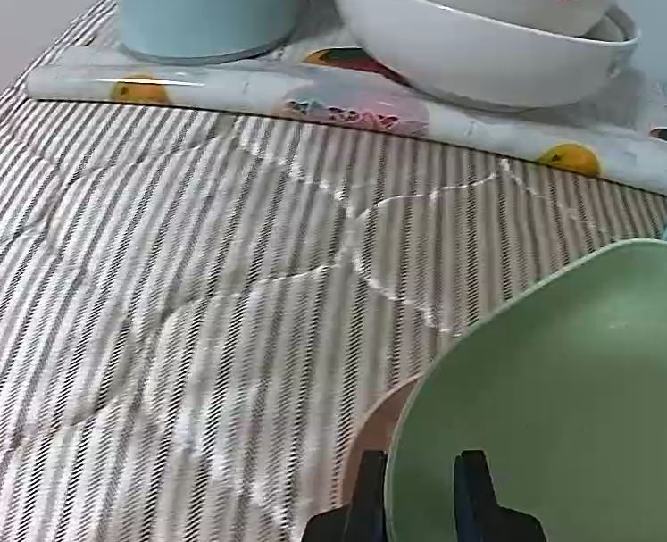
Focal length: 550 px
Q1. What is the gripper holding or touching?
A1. The gripper is holding the edge of a green plate.

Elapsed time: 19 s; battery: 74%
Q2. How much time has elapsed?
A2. 19 seconds

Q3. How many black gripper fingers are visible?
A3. Two black gripper fingers are visible.

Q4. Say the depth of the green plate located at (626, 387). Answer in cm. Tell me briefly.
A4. Approximately 13.8 centimeters.

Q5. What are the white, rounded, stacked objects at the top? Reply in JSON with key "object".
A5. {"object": "bowls"}

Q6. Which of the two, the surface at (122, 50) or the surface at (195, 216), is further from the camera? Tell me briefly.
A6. I'd go with the surface at (122, 50).

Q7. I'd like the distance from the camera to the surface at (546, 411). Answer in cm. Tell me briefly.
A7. Looks like 13.3 centimeters.

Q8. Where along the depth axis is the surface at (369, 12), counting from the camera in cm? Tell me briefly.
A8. The depth is 26.7 centimeters.

